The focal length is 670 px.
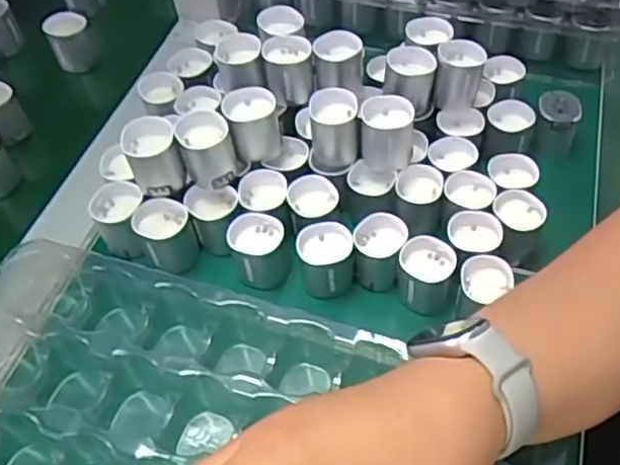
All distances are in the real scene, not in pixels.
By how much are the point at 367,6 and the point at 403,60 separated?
0.110m

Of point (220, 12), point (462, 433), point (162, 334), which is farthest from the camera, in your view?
point (220, 12)

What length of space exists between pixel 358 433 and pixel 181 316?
0.584ft

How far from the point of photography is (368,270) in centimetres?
37.3

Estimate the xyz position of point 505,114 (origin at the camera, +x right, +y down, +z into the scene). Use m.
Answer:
(0.129, -0.078, 0.431)

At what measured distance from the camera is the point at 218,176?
0.394 metres

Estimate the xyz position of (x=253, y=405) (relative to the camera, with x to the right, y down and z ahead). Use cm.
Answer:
(-2.5, 8.0, 31.9)

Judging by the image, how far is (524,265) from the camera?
387 mm

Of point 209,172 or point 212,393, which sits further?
point 209,172

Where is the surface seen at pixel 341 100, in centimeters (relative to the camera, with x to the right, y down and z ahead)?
(1.9, -7.8, 39.6)

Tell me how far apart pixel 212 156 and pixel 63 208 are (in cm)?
14.1

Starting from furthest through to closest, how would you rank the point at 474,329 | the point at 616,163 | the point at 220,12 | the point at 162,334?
the point at 616,163, the point at 220,12, the point at 162,334, the point at 474,329

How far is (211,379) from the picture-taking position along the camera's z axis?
0.325 metres

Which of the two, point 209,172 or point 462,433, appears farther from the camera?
point 209,172

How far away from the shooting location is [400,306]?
38.0 cm

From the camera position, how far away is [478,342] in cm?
25.5

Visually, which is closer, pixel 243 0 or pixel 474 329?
pixel 474 329

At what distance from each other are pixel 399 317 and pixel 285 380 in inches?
2.83

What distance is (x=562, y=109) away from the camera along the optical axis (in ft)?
1.385

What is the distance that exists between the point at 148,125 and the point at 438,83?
17.5cm

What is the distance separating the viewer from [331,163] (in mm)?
407

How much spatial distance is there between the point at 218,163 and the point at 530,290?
18.8cm

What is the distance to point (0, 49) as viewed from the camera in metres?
0.557
